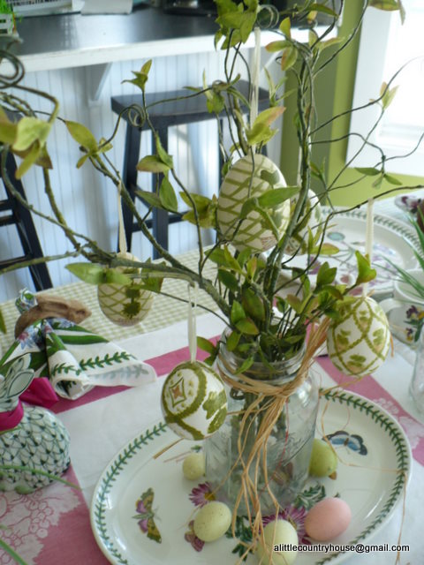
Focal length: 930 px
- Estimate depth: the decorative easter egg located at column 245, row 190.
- 29.6 in
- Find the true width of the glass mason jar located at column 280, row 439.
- 3.4 in
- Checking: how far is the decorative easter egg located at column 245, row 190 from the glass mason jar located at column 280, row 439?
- 10.4 in
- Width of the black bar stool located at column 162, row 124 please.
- 15.3 in
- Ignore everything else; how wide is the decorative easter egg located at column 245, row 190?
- 2.3 in
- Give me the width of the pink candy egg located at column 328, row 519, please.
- 1.4 in
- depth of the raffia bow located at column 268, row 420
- 33.1 in
